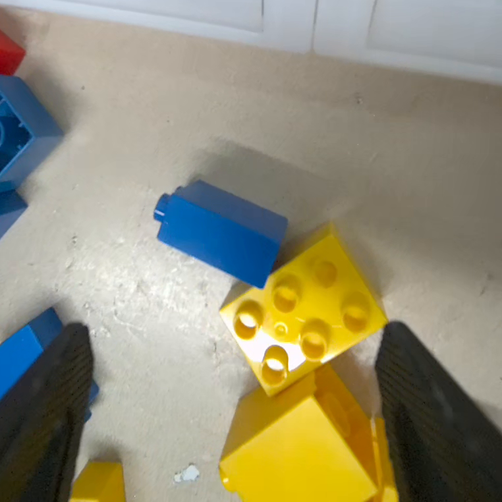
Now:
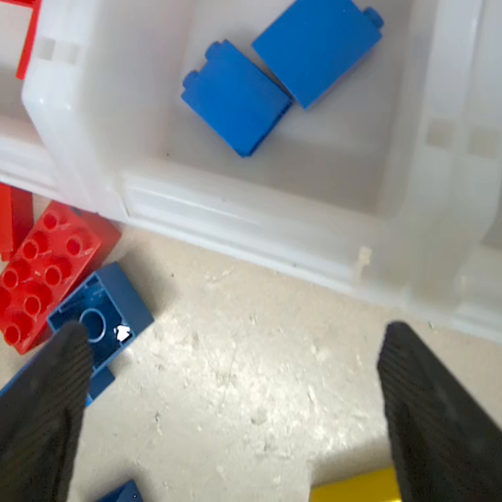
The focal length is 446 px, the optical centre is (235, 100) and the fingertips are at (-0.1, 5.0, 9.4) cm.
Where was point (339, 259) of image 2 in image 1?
out of view
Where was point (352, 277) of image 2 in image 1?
[258, 18]
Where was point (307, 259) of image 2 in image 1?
[213, 9]
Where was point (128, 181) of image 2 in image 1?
out of view
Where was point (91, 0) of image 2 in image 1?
out of view
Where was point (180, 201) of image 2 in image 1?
out of view
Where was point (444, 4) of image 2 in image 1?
out of view
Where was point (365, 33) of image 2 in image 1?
out of view
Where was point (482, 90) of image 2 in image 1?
out of view
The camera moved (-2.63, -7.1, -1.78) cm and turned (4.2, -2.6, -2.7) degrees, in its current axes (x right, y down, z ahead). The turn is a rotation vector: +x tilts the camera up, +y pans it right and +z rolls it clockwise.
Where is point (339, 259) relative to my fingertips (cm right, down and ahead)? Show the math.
In image 1: out of view, so can't triangulate
Depth ≈ 15.4 cm
Right of the camera ≈ 3.6 cm
Down from the camera ≈ 5.2 cm
From the fingertips = (right, down, depth) − fingertips = (3.6, 5.2, 15.4) − (-0.1, 5.0, 9.4) = (3.7, 0.2, 6.0) cm
Between the fingers? no
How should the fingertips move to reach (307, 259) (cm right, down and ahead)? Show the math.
In image 1: (213, 9)
Lens distortion: small
Corrected for the turn = (213, 9) rotated by (-4.2, 2.6, 2.7) degrees = (237, 42)
Disparity in y = 42 − 259 = -217 px
Pixels from centre = 42 − 100 = -58 px
Depth = (focal length × move down − pixels from centre × move ahead) ÷ disparity = (446 × (-7.1) − (-58) × (-1.78)) ÷ (-217) = (-3166.6 − 103.24) ÷ (-217) = -3269.84 ÷ (-217) = 15.1 cm
Right of the camera ≈ 2.5 cm
Down from the camera ≈ 5.0 cm
From the fingertips = (right, down, depth) − fingertips = (2.5, 5.0, 15.1) − (-0.1, 5.0, 9.4) = (2.6, 0.0, 5.7) cm
Between the fingers? no
